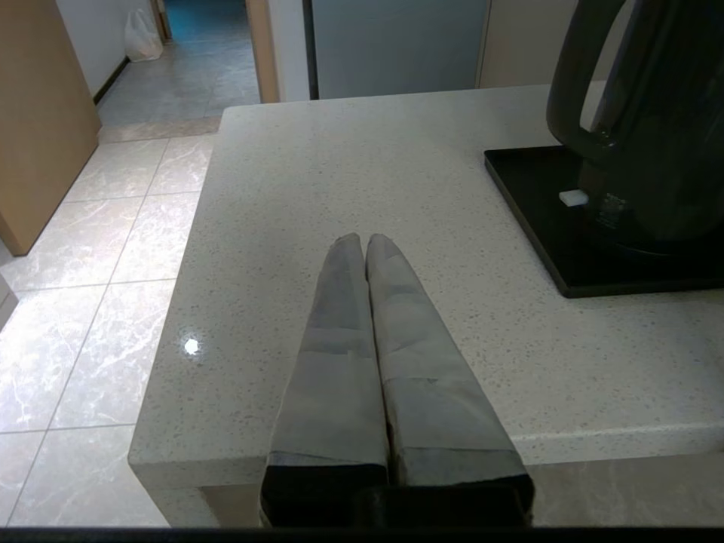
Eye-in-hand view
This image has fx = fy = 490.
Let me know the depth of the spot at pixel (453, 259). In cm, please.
48.4 centimeters.
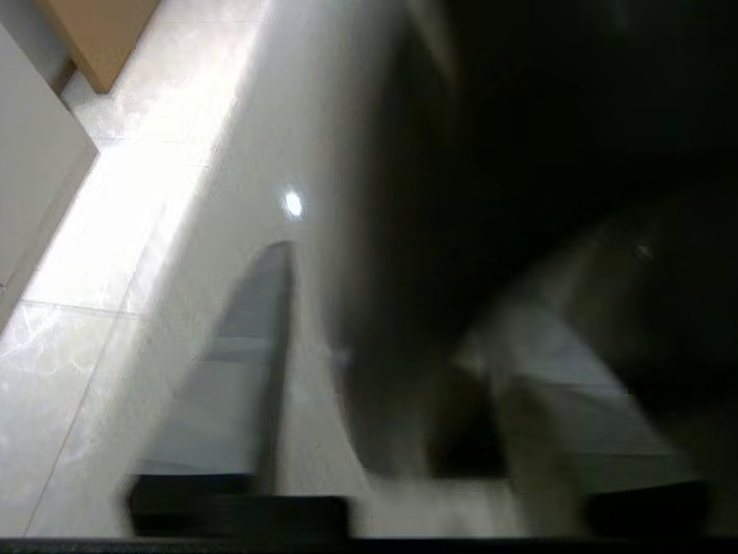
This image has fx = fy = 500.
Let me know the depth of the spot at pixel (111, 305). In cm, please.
132.3 centimeters.
